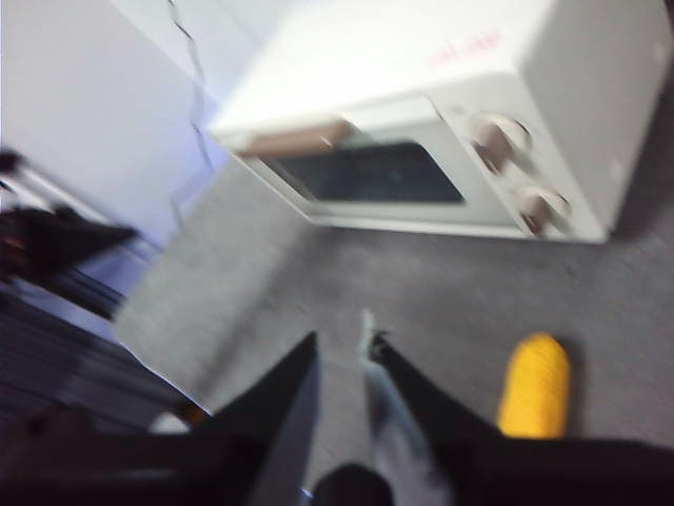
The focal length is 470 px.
Q: which direction should the robot hand go, and how much, to face the oven seen at (442, 125) straight on
Roughly is fine.
A: right 7 cm, then up 4 cm
Q: is the corn seen at (535, 384) more right than the gripper fingers
A: yes
Q: Going 8 cm along the direction the fingers point: short of the corn seen at (535, 384) still?
A: yes
